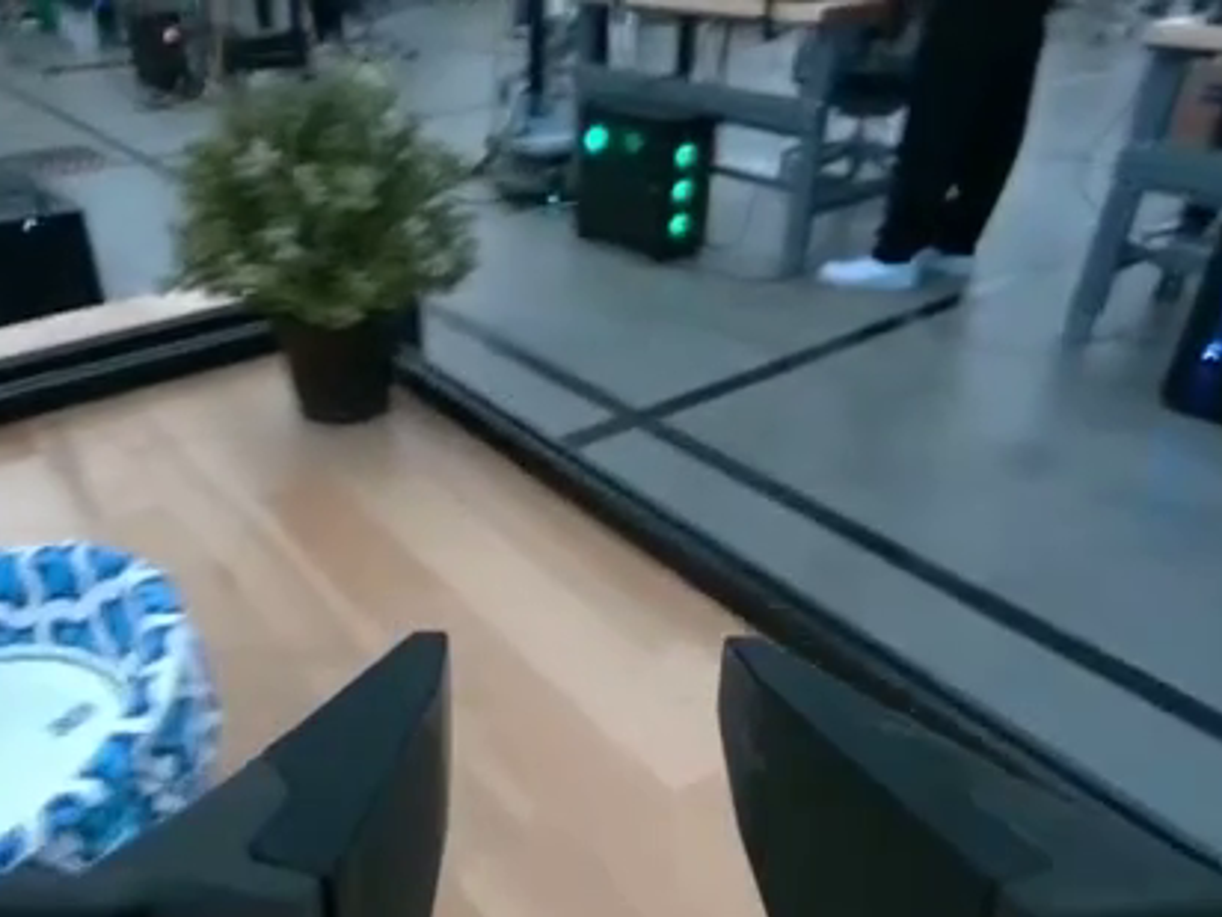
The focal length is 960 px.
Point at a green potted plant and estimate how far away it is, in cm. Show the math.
Pixel: (321, 235)
Edges: (220, 118), (407, 313)
Apparent size = √((407 - 220)² + (313 - 118)²) = 270 px
Physical size ≈ 15.2 cm
Depth = focal length · physical size / apparent size = 960 · 15.2 / 270 = 54.0 cm
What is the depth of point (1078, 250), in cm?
366.7
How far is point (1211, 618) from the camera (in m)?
1.84
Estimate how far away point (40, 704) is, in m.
0.40
